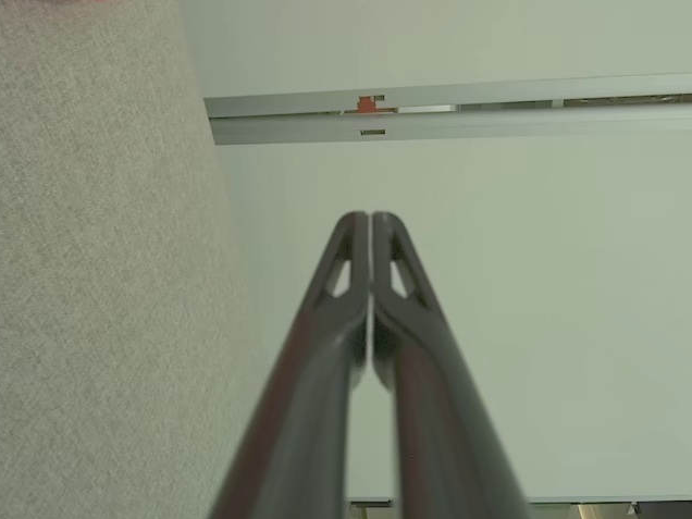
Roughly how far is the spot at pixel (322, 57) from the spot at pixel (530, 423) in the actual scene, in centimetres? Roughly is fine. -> 87 cm
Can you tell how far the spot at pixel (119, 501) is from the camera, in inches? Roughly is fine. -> 11 in
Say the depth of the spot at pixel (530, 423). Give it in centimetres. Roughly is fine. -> 115 cm
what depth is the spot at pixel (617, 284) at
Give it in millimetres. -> 904 mm
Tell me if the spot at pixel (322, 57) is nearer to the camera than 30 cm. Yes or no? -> no
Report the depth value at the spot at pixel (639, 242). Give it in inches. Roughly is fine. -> 33 in
